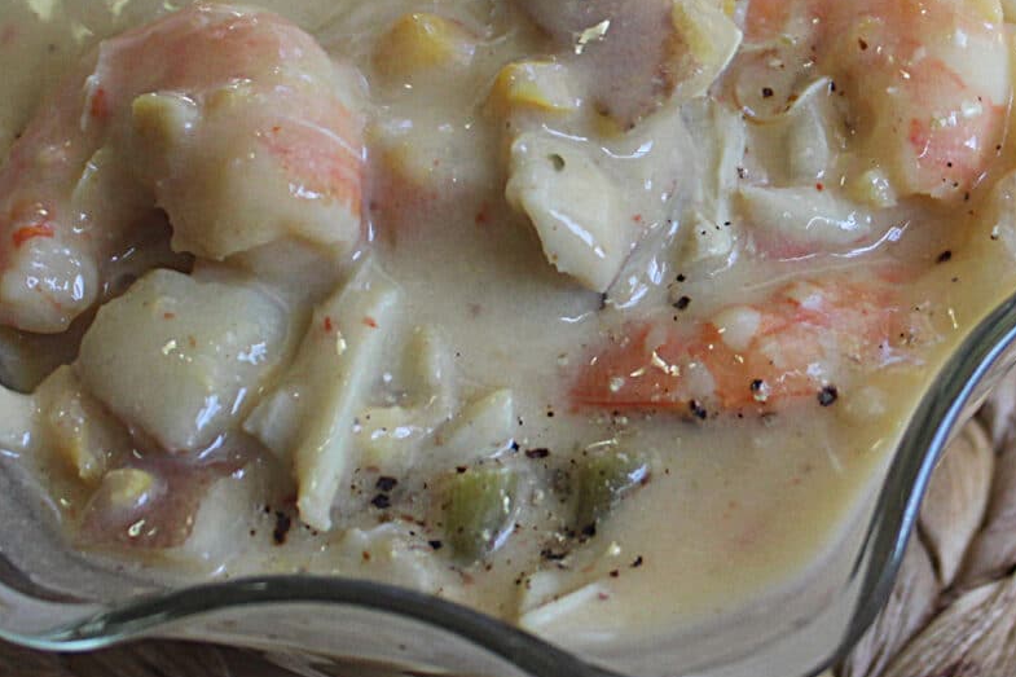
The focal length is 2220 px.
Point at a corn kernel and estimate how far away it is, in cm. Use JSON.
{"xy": [423, 45], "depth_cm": 24.6}
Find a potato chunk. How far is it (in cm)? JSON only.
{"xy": [183, 355], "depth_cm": 23.0}
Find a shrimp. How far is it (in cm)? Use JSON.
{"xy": [175, 158], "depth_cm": 23.3}
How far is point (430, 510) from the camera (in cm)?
23.1
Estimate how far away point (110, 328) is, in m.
0.233
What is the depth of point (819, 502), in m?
0.229
